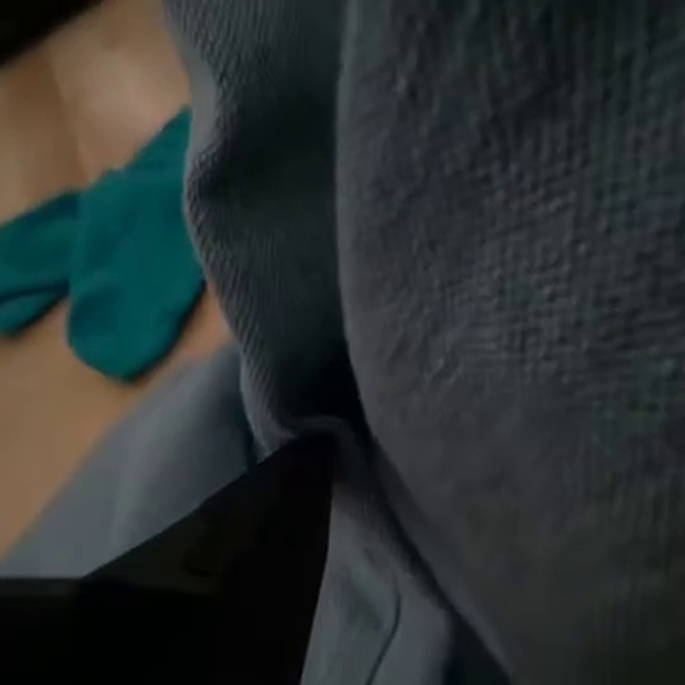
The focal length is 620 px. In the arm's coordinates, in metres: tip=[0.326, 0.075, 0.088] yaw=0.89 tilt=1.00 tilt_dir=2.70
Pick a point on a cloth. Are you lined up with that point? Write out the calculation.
Cloth: at (97, 248)
Where the gripper would land, going straight down: (525, 581)
Error right in the image ≈ -0.188 m
Error up in the image ≈ 0.169 m
Image right, in the arm's axes = (cos(yaw), sin(yaw)) = (cos(0.89), sin(0.89)) = (0.629, 0.777)
Image up, in the arm's axes = (-sin(yaw), cos(yaw)) = (-0.777, 0.629)
Move = error right × image right + error up × image up = -0.188 × (0.629, 0.777) + 0.169 × (-0.777, 0.629) = (-0.250, -0.040) m
New position = tip + move = (0.326, 0.075) + (-0.250, -0.040) = (0.076, 0.035) m
Distance to move = √((-0.250)² + (-0.040)²) = 0.253 m
Lined up (within 0.02 m)? 0.253 ≥ 0.02, so no
